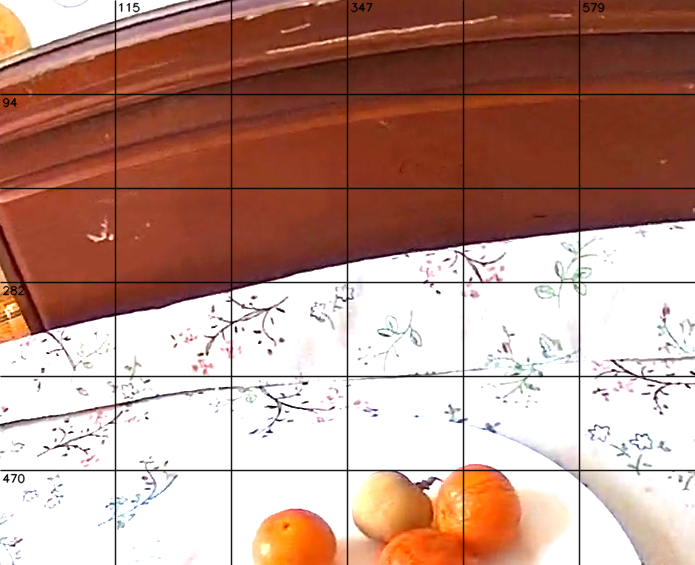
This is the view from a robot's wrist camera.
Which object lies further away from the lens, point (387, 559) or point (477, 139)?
Point (477, 139)

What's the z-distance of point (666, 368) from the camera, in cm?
~34.1 centimetres

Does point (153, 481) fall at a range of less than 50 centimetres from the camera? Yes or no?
Yes

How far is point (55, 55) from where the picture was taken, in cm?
~36.8 centimetres

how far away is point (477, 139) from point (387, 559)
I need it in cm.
~21.2 centimetres

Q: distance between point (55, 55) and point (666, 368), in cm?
~35.1 centimetres

